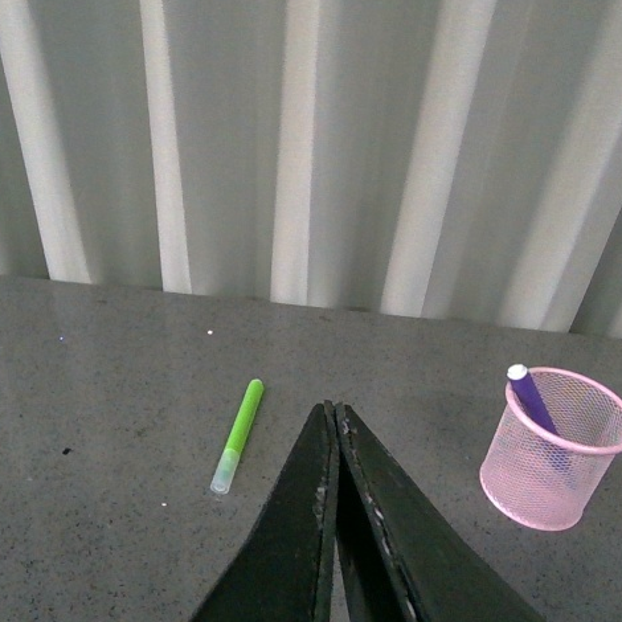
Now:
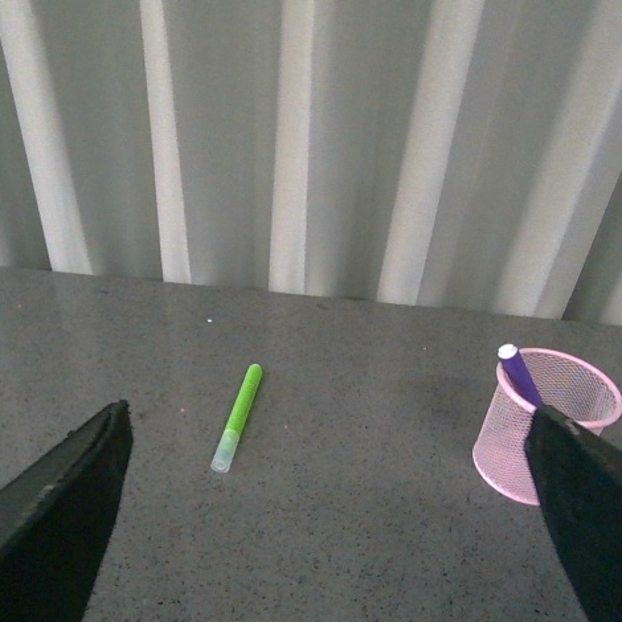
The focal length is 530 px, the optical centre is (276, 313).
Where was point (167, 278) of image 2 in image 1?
[167, 288]
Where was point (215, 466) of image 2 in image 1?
[214, 487]
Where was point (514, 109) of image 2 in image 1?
[522, 118]
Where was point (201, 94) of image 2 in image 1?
[203, 101]
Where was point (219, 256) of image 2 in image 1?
[219, 265]
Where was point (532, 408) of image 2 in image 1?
[543, 432]
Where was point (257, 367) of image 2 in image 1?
[258, 382]
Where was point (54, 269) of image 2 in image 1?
[52, 277]
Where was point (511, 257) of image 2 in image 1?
[518, 268]
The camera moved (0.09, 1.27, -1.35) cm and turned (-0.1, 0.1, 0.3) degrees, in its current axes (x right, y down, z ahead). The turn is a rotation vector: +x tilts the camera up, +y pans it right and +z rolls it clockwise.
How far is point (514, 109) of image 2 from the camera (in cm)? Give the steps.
In image 1: (522, 118)
Lens distortion: small
Without the rotation = (522, 118) rotated by (0.1, -0.1, -0.3) degrees = (520, 116)
Shift in y = 116 - 109 = 7 px, too small to triangulate
Estimated depth: about 58.2 cm
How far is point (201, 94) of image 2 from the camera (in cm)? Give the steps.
In image 1: (203, 101)
Lens distortion: small
Without the rotation = (203, 101) rotated by (0.1, -0.1, -0.3) degrees = (201, 100)
Shift in y = 100 - 94 = 6 px, too small to triangulate
Estimated depth: about 57.8 cm
